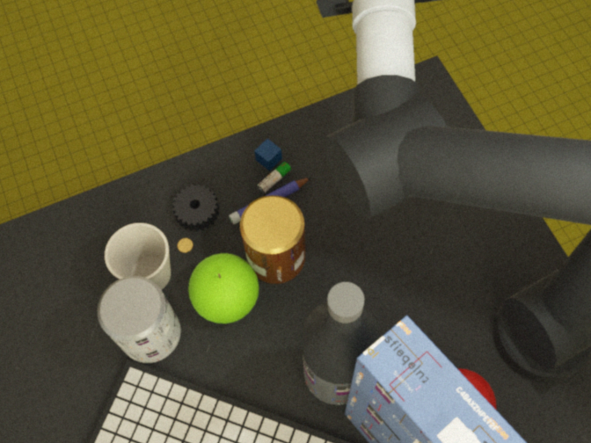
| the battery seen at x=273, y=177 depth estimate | 96.4 centimeters |
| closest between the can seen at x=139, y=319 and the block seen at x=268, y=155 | the can |
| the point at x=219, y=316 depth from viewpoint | 84.7 centimeters |
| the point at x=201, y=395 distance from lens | 84.8 centimeters |
